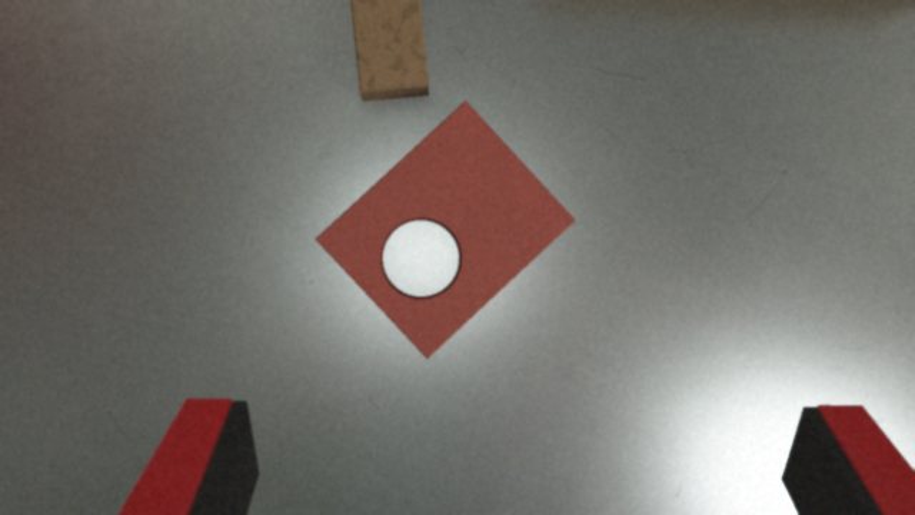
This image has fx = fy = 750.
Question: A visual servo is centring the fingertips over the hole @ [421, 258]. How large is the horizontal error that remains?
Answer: 0.030m

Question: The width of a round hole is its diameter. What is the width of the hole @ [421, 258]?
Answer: 0.026m

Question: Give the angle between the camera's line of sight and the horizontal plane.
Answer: 87°

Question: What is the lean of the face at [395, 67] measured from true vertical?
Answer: 90°

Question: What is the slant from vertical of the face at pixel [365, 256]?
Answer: 90°

